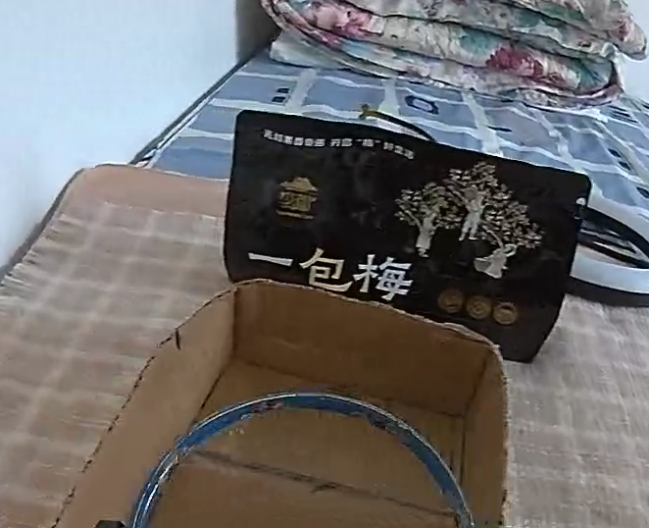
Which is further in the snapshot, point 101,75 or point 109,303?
point 101,75

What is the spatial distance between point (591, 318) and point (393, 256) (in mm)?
208

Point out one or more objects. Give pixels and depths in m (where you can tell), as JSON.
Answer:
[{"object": "open cardboard box", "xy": [359, 335], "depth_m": 0.359}, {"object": "thin blue bangle", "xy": [300, 400]}, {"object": "black snack bag", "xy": [398, 232], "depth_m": 0.403}]

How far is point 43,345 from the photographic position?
0.381 m

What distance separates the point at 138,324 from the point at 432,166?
0.227m

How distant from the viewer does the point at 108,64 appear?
1.996ft

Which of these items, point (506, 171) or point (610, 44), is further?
point (610, 44)

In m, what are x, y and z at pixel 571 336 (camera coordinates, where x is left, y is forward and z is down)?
(-0.201, 0.462, 0.052)

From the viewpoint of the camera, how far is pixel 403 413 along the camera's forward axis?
35.9 centimetres

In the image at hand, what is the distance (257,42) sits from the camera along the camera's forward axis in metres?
1.268

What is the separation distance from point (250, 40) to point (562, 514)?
1.131 metres

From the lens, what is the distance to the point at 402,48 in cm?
110.9

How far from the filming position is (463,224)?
392 millimetres

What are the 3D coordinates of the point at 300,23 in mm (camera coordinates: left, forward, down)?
(41, 1080, -458)

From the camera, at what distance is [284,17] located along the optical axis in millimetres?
1073

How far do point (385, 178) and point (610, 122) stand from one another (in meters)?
1.039

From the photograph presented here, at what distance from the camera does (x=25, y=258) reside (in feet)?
1.507

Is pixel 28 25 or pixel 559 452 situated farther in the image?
pixel 28 25
